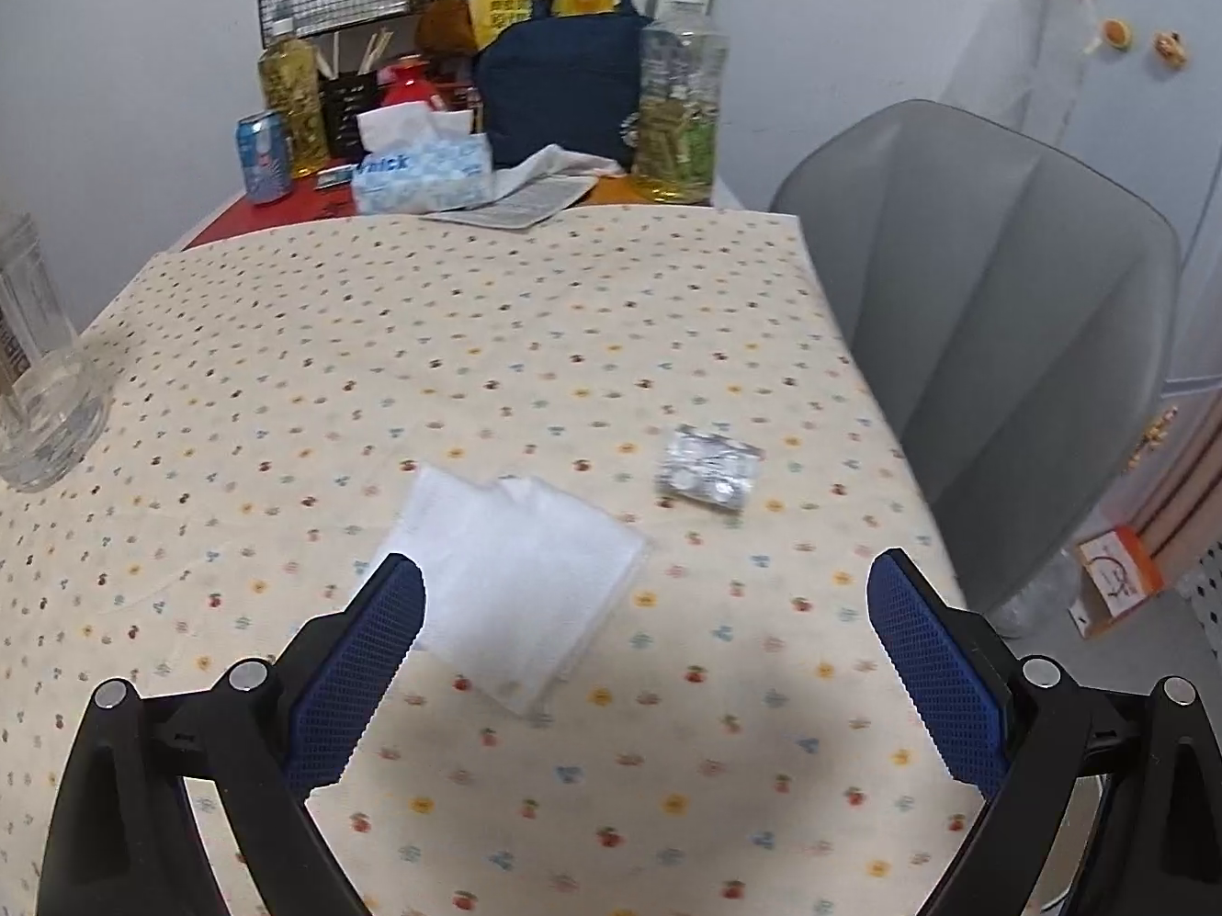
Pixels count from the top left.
1. If a person looks straight into the lens, is the flat white tissue on their left side relative to the emptied foil blister pack?
No
2. If the arm was aimed at the emptied foil blister pack but stopped at the flat white tissue, on which side of its target did it miss, right or left?
Left
3. Would a gripper nudging the tissue box near [424, 165] straight to the image's vertical midline push it right or left?
Right
